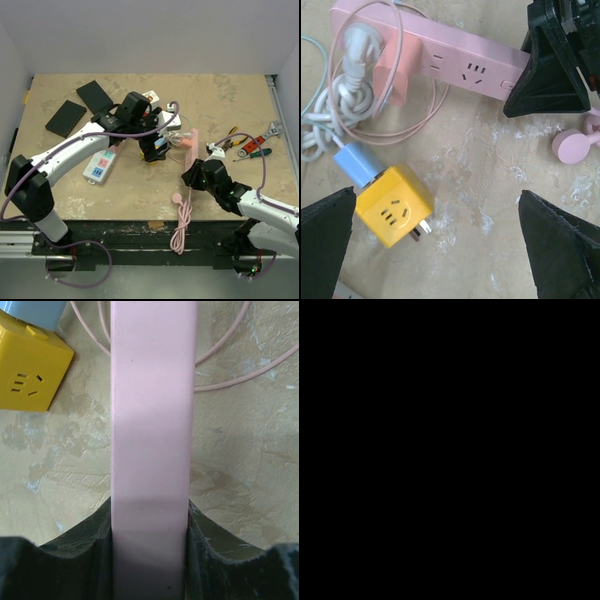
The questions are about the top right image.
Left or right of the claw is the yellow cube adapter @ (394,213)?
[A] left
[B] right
[A]

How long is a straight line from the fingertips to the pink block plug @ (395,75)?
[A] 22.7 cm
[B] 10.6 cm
[B]

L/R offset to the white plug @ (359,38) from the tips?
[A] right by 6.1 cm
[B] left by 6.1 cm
[B]

